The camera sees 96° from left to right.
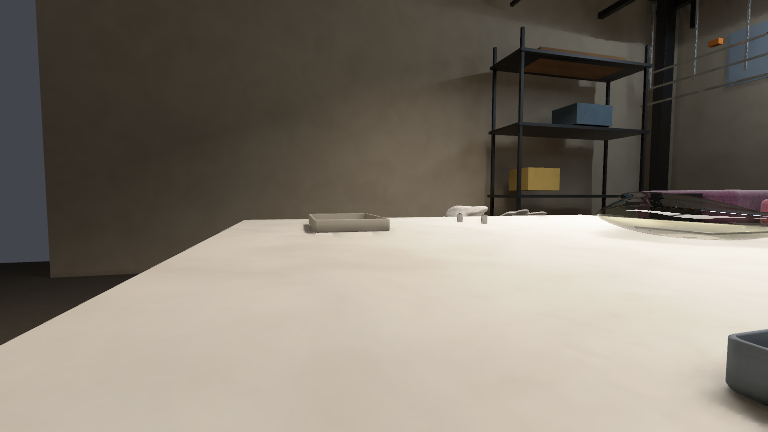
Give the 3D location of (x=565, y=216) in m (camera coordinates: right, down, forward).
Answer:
(1.265, 0.003, 2.411)

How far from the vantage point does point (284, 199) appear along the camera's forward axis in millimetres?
4469

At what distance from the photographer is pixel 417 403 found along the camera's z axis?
236 mm

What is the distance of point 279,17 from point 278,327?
488.7 cm

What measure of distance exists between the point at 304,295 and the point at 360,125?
4.390 m

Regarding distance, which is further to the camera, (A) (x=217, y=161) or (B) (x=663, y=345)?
(A) (x=217, y=161)

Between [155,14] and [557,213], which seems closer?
[155,14]

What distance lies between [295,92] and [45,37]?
2640 millimetres

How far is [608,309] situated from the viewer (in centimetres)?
43.2

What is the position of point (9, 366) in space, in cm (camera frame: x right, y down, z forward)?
(-31.0, 12.4, 28.6)

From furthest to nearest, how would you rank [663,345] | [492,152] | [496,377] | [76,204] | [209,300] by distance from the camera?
[492,152]
[76,204]
[209,300]
[663,345]
[496,377]

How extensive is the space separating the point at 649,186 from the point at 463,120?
3429 mm

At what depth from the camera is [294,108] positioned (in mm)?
4437

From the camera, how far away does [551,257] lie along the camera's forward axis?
0.798m

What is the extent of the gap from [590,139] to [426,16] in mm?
3107

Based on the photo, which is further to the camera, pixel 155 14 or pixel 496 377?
pixel 155 14

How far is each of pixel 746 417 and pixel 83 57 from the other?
17.756ft

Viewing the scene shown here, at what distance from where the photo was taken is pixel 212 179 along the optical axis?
423.7 cm

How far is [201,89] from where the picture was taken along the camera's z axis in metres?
4.151

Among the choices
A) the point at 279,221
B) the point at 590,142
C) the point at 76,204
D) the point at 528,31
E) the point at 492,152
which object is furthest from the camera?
the point at 590,142

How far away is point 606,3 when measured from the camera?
558.4 cm

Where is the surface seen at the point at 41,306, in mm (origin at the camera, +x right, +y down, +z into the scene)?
(-2844, 751, 2871)

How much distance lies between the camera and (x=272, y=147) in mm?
4395
